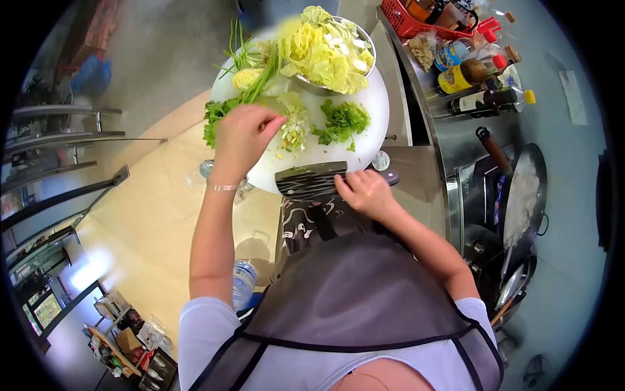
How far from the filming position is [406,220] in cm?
33.4

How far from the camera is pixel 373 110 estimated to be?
0.406 metres

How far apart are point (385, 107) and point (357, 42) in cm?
16.9

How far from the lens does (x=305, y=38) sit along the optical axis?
25.5 cm

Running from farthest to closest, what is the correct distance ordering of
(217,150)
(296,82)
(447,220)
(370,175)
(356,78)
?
1. (447,220)
2. (296,82)
3. (370,175)
4. (356,78)
5. (217,150)

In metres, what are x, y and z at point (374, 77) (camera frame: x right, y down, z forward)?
(0.157, -0.285, 0.381)

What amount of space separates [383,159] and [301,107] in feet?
0.776

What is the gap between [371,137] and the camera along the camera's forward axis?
1.385 feet

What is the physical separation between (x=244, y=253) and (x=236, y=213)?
334 millimetres

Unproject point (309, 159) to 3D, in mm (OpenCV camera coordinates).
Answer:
(6, -89, 432)

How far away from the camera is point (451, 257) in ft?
0.948

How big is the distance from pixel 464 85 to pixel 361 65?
0.980ft

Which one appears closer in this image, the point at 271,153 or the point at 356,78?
the point at 356,78

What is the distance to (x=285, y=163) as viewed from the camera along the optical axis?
1.401 ft

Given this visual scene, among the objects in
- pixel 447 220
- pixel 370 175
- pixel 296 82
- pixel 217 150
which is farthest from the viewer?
pixel 447 220

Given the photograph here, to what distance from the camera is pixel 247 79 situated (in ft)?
1.101

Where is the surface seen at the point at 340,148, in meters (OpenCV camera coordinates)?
(0.075, -0.117, 0.433)

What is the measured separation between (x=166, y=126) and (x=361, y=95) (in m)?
1.294

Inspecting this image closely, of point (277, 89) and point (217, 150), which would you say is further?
point (277, 89)

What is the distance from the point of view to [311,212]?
20.11 inches

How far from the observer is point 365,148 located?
16.91 inches

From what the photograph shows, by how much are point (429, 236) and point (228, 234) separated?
1.162 ft
